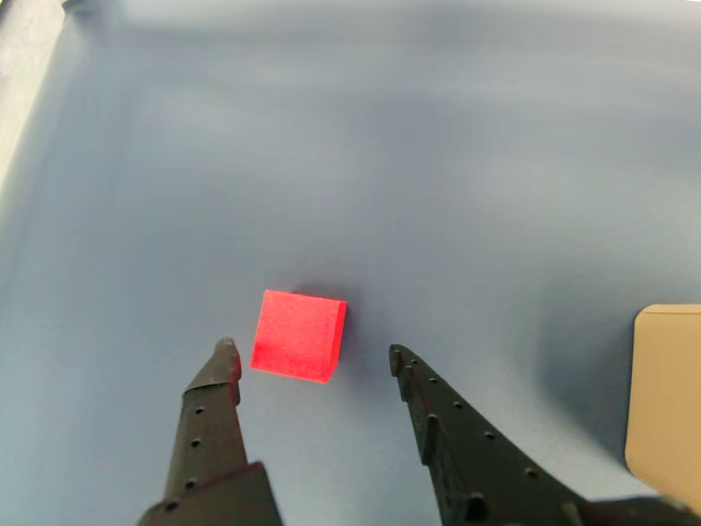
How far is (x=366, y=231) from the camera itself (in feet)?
0.56

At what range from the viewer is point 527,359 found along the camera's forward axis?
154 mm

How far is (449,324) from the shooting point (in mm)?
159

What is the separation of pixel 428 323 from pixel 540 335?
6.3 cm

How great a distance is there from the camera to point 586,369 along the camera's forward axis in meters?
0.15

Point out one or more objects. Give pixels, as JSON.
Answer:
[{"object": "red cube", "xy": [297, 334]}, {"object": "box", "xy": [668, 400]}, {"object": "pale strip", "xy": [22, 66]}]

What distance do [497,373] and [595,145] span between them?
14.9cm

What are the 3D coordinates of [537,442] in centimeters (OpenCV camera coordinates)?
(10.8, 10.0, 14.9)

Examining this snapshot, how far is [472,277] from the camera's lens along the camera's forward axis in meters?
0.16

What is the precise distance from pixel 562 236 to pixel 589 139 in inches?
2.48

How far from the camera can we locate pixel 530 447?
14.9 cm

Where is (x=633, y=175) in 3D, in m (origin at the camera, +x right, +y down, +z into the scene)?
(0.173, -0.052, 0.158)

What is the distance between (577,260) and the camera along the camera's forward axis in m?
0.16

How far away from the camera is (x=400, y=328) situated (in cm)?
16.1

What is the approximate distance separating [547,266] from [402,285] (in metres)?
0.08
